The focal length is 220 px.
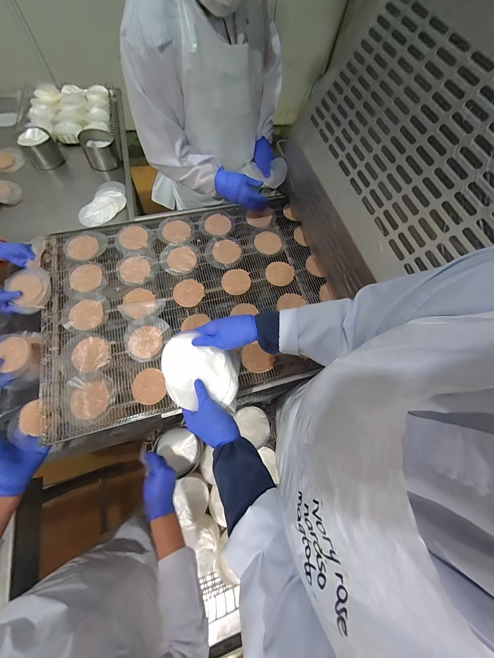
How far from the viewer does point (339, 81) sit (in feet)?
1.703

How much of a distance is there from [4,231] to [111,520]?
1.503m

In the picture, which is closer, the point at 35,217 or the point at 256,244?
the point at 256,244

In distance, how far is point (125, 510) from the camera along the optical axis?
1.238 metres

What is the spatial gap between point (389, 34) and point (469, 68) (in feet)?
0.644

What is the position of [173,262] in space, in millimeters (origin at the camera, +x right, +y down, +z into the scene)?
(-224, -203, 683)

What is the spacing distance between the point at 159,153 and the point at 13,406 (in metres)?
0.897

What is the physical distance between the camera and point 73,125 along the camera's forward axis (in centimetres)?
112.3

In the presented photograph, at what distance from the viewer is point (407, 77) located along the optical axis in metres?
0.420

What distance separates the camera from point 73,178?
1.151m

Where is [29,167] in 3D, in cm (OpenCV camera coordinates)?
(-105.2, -78.3, 108.7)

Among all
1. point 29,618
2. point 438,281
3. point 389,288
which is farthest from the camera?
point 29,618

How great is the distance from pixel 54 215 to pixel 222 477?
1360mm

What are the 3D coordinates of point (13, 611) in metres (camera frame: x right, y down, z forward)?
(-0.429, 0.519, 0.413)

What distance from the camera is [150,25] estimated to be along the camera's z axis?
456 millimetres

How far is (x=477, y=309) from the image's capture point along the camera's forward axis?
174 mm

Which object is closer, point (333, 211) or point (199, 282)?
point (333, 211)

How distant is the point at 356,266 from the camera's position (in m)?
0.515

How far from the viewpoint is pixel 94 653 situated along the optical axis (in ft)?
1.144

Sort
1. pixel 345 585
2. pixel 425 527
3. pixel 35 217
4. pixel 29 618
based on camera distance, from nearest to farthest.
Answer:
1. pixel 425 527
2. pixel 345 585
3. pixel 29 618
4. pixel 35 217

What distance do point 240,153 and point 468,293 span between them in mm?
808

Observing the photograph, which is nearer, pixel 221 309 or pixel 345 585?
pixel 345 585

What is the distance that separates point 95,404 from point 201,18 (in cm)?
88.1
